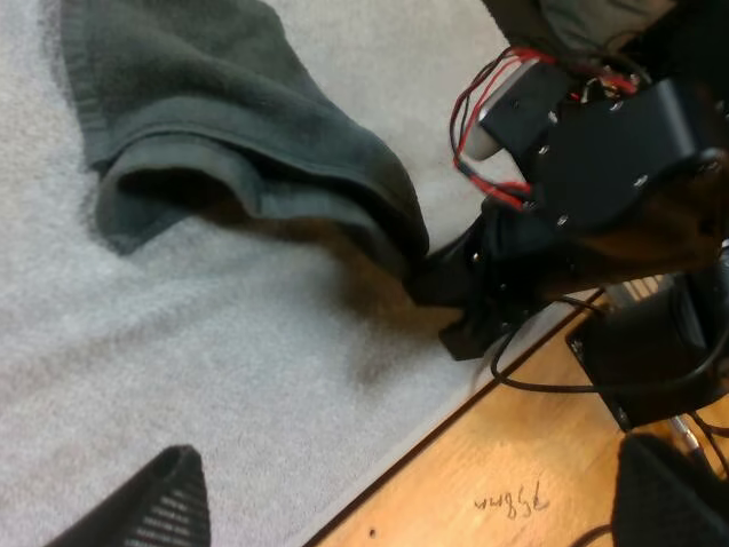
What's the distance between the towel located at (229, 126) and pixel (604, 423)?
The Euclidean distance from the towel located at (229, 126) to pixel (604, 423) measures 37.4 cm.
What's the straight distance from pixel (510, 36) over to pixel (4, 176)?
Straight-line distance, pixel (510, 36) to pixel (4, 176): 100.4 cm.
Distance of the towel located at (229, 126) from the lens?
The camera is separated from the towel located at (229, 126) by 41.4 cm.
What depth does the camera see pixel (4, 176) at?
In camera coordinates, pixel (4, 176) has a depth of 37.2 cm.
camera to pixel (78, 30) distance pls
Judging by eye, pixel (78, 30) is 41.0 cm from the camera.
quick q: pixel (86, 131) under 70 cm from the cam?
yes
